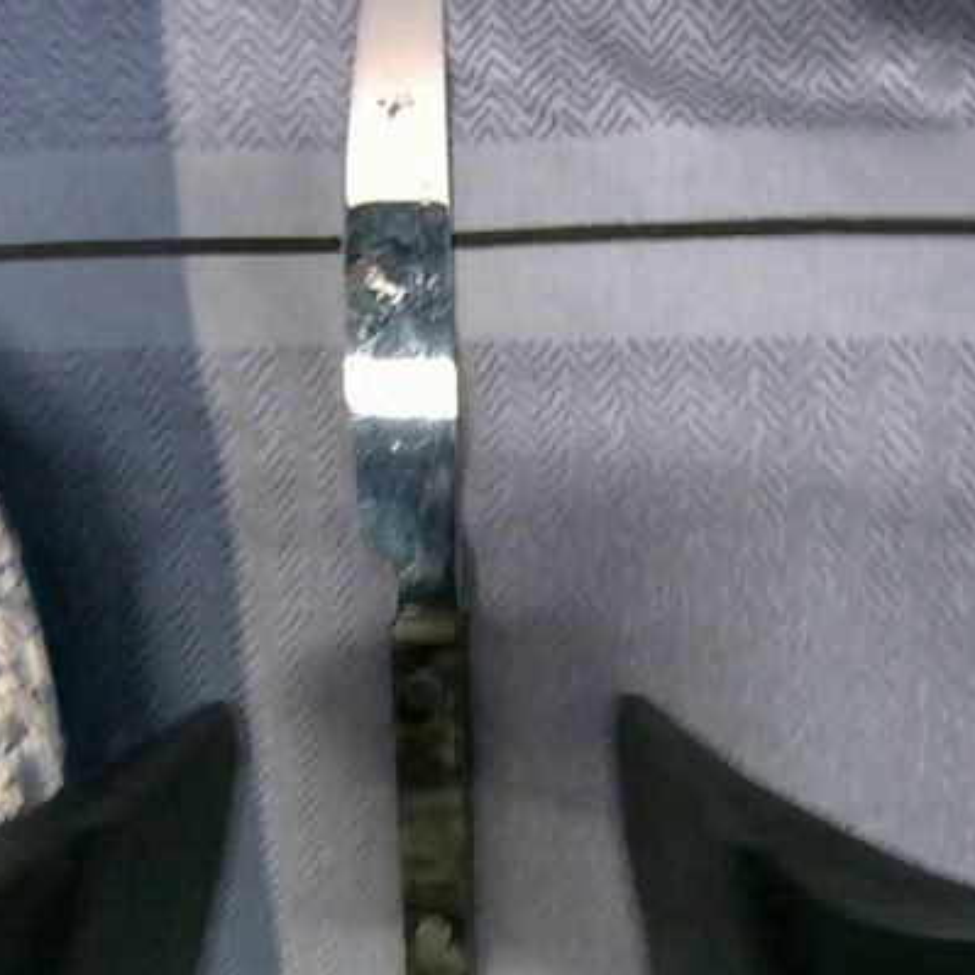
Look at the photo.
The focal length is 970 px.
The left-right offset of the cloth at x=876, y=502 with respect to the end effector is 68mm right.
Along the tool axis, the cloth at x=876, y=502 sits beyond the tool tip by 23mm.
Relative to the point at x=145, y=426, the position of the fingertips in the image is lower.
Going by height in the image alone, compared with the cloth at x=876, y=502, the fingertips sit lower.
